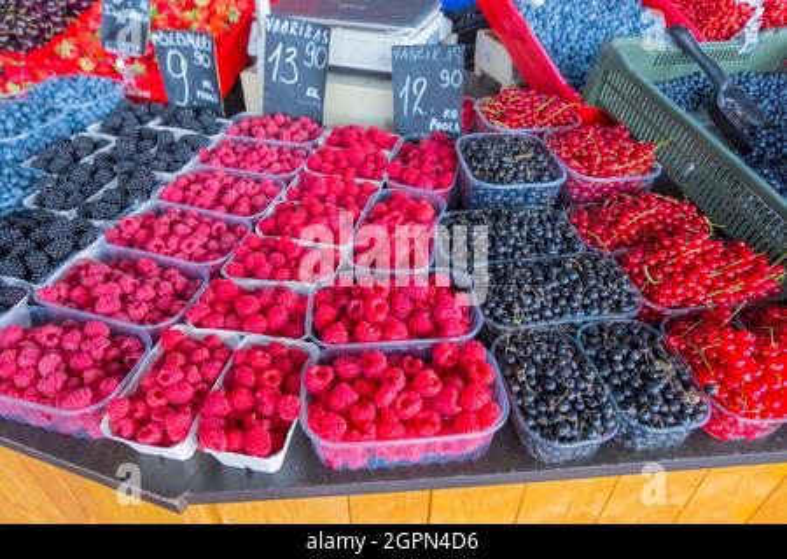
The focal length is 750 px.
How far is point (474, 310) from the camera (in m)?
0.814
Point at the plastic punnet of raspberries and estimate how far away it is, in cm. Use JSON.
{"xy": [403, 395], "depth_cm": 72.7}
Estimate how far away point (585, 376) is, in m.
0.755
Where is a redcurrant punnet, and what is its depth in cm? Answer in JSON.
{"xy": [527, 110], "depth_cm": 107.4}
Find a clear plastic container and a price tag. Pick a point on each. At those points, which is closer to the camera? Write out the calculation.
Clear plastic container: pixel (403, 446), depth ≈ 72.1 cm
Price tag: pixel (296, 67), depth ≈ 107.4 cm
Comparison: 72.1 < 107.4
Closer: clear plastic container
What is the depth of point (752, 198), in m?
0.880
